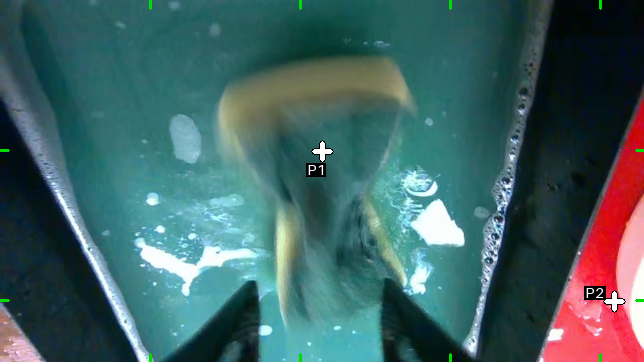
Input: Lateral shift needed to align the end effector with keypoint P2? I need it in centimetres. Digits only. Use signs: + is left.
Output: -14.5
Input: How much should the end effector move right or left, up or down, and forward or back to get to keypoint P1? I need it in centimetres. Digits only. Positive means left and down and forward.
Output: [0.0, -3.7, 2.3]
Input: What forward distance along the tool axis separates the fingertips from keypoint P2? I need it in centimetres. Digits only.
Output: 4.8
